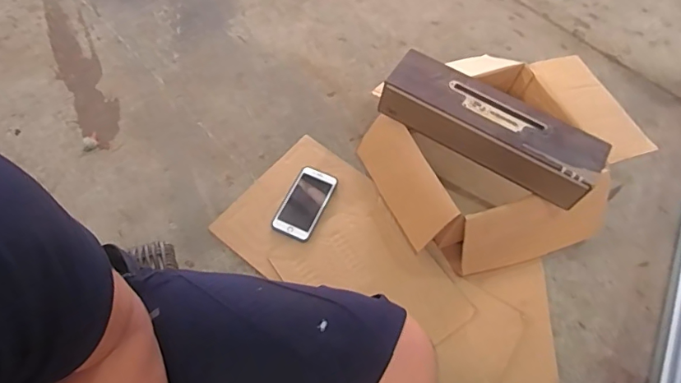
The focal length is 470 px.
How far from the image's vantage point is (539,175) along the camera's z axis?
0.809m

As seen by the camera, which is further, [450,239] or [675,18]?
[675,18]

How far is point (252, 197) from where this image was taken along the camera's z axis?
933 millimetres

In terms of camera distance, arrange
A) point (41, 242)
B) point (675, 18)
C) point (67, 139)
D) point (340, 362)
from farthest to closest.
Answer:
point (675, 18) → point (67, 139) → point (340, 362) → point (41, 242)

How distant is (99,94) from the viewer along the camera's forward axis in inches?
41.01

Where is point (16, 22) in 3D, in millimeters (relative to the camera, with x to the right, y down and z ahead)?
(-816, -426, 1132)

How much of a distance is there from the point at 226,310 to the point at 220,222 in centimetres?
54.1

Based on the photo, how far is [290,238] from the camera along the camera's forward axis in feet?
2.954

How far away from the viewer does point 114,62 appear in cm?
109.2

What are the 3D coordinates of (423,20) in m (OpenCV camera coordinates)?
(0.213, -0.446, 1.246)

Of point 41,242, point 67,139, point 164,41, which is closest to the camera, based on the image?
point 41,242

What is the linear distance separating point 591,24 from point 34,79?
56.02 inches

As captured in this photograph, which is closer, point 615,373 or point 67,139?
point 615,373

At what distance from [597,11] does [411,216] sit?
2.999ft

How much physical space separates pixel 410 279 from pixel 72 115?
31.65 inches

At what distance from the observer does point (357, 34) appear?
1.199 metres

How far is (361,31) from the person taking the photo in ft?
3.952

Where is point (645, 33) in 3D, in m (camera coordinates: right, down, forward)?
(0.819, -0.429, 1.341)

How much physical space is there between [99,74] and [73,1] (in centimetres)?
28.1

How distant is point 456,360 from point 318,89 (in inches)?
25.35

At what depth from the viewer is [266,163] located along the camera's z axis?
0.993 metres

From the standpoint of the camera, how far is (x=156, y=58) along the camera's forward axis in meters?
1.104

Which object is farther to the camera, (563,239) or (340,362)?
(563,239)
